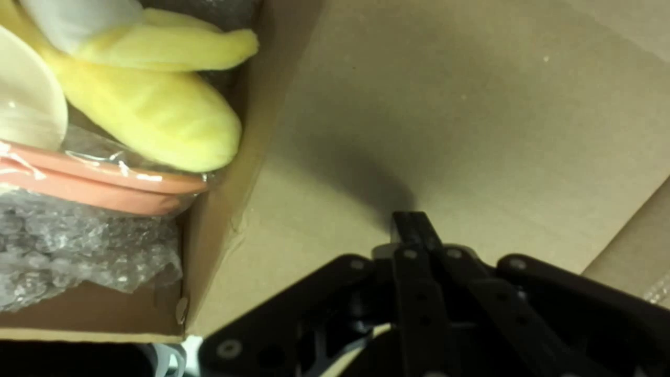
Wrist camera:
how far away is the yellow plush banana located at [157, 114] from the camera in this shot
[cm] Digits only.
16.8
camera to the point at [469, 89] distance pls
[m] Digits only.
0.152
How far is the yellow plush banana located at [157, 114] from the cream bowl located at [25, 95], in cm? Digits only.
5.1
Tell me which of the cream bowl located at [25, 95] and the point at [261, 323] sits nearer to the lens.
point at [261, 323]
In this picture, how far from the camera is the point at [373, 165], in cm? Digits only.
16.7
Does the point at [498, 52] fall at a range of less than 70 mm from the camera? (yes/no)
no
